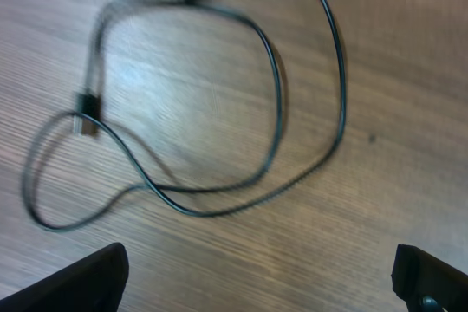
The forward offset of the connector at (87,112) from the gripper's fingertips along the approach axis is 0.120 m.
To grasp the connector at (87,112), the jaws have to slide left.
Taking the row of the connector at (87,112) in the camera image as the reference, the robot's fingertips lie below it.
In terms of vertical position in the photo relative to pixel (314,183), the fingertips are further down.
